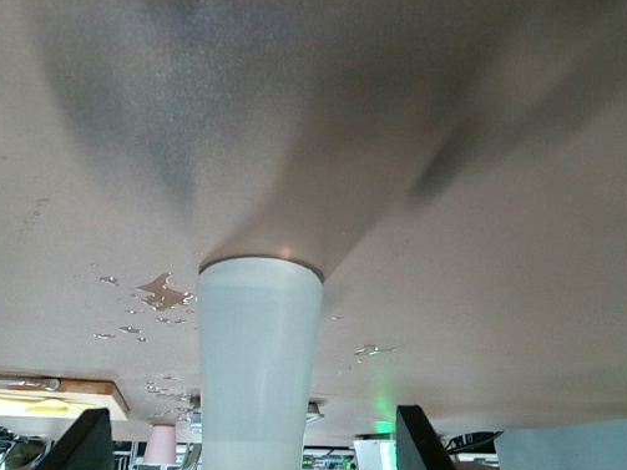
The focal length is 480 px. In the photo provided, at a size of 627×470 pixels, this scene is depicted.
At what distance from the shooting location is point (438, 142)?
0.163 m

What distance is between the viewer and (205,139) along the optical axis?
0.523ft

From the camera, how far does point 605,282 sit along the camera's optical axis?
11.05 inches

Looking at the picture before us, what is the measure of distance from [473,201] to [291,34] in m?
0.109

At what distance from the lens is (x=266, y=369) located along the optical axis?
226mm

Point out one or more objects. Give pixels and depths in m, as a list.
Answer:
- bottle (257, 384): 0.222 m

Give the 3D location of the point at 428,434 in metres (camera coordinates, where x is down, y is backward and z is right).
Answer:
(0.053, -0.130, 0.030)

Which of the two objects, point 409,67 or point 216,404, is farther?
point 216,404

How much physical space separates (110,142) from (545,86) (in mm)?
137

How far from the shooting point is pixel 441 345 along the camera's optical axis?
413 millimetres

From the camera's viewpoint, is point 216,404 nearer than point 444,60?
No

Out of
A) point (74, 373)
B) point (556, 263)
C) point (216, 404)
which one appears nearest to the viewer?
point (216, 404)

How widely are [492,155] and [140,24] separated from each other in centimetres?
12.0

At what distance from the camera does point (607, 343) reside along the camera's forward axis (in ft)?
1.330

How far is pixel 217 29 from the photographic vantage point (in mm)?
120

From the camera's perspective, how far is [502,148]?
0.167 m

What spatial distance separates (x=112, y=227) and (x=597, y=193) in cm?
20.4

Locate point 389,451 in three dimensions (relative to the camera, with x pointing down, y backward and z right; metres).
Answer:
(0.569, -1.270, 0.198)
